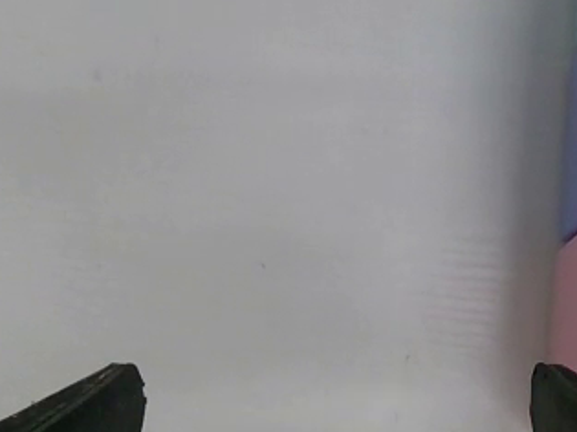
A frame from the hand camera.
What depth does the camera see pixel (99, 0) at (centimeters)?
30.2 centimeters
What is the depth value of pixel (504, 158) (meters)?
0.267 meters
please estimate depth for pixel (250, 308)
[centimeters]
26.2 centimeters
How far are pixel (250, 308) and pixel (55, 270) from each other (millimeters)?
74 millimeters
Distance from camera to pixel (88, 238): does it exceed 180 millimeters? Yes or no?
Yes
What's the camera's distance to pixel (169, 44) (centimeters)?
29.3 centimeters
